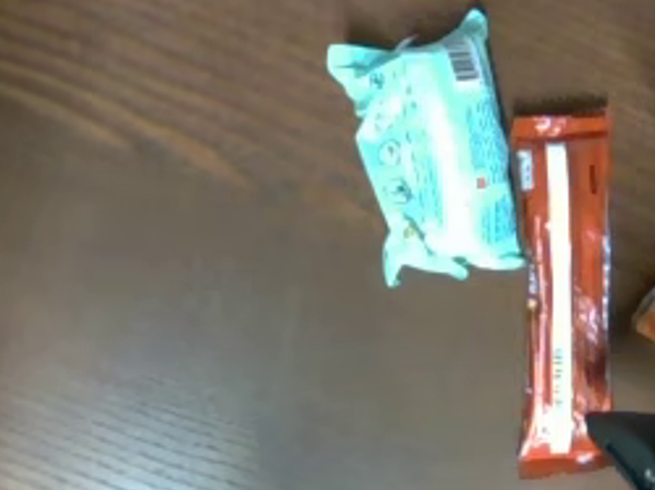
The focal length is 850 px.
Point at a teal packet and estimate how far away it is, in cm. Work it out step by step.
Position in the image: (417, 87)
Opposite edges: (365, 164), (504, 138)
Size in the image = √((504 - 365)² + (164 - 138)²) = 141 px
Actual size ≈ 6.7 cm
Depth = focal length · actual size / size in the image = 850 · 6.7 / 141 = 40.4 cm
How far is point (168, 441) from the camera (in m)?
0.420
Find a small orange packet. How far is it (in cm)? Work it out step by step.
Position in the image: (564, 142)
Opposite edges: (560, 116), (560, 472)
Size in the image = 472 - 116 = 356 px
Actual size ≈ 17.7 cm
Depth = focal length · actual size / size in the image = 850 · 17.7 / 356 = 42.3 cm
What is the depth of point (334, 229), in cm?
42.3
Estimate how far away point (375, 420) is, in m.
0.430
